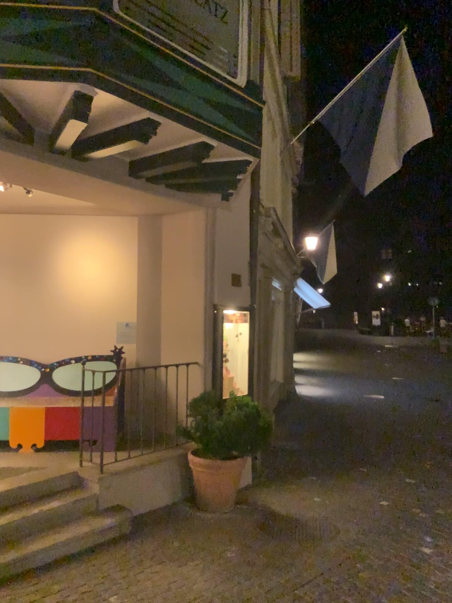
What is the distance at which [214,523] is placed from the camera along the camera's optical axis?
166 inches

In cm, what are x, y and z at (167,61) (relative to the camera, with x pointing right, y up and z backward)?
(-40, 160, -344)

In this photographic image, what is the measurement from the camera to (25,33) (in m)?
2.94

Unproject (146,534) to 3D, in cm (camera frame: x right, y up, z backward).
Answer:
(-62, -189, -395)

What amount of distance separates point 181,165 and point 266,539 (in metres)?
3.07

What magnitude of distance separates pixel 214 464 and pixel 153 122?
9.65ft

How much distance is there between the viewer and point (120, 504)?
13.9 feet

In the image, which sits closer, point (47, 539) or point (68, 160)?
point (47, 539)

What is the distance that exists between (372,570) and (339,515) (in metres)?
0.92

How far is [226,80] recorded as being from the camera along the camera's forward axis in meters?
3.92

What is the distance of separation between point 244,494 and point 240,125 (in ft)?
11.1

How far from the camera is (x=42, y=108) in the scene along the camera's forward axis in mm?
3266

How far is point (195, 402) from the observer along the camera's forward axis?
15.5 ft

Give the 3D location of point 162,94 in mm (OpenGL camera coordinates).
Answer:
(-423, 1355, -3395)

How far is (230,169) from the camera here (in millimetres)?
4441

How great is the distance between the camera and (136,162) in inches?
160

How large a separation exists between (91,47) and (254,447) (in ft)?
11.6

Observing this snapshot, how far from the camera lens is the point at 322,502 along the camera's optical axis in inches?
187

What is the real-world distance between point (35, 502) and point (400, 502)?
10.9 ft
